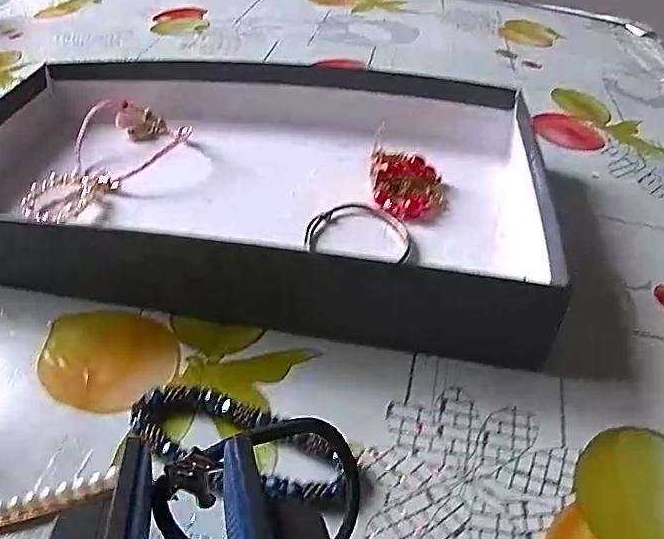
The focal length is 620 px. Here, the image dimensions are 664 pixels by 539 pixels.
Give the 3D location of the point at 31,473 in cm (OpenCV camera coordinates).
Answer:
(-9.6, 6.7, 17.6)

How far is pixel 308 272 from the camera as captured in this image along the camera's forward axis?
0.693 ft

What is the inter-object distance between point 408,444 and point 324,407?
0.104 ft

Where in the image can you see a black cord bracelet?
(330, 454)

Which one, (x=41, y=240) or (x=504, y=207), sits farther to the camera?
(x=504, y=207)

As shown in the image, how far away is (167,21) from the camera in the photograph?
1.763ft

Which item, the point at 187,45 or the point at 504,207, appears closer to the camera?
the point at 504,207

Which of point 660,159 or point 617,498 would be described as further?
point 660,159

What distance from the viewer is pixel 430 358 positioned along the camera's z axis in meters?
0.228

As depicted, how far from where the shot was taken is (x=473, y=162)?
0.337 m

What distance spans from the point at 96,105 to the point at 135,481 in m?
0.324

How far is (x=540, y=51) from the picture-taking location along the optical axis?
50.9 centimetres

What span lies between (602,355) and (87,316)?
0.211m

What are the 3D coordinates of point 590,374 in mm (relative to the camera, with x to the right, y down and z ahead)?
(103, 38, 225)

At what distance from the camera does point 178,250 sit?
21.5 cm

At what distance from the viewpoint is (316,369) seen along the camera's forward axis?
0.221 meters

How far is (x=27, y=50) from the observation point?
0.497m

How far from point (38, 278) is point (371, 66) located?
0.305m
